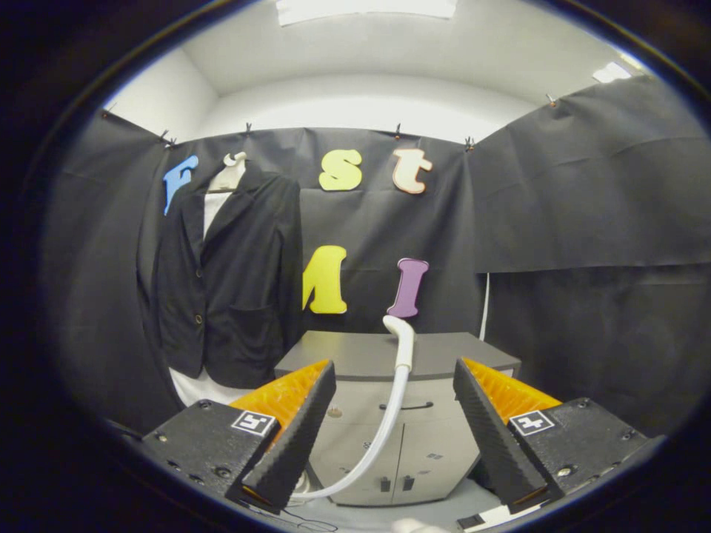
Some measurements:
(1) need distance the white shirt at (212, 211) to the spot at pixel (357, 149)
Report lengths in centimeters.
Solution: 73.4 centimeters
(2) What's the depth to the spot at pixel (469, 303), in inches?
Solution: 37.9 inches
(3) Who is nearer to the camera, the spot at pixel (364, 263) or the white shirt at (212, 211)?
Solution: the white shirt at (212, 211)
